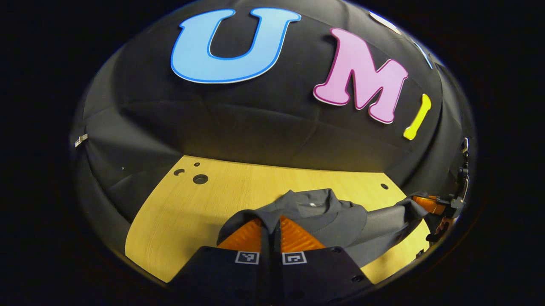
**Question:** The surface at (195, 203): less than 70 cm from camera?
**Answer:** Yes

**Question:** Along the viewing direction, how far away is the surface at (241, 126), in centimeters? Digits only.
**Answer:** 39.0

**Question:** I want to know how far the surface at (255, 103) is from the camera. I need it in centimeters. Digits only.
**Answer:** 33.8

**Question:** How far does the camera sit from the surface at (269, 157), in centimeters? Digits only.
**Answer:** 49.7

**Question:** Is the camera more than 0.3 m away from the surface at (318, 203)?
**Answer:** Yes

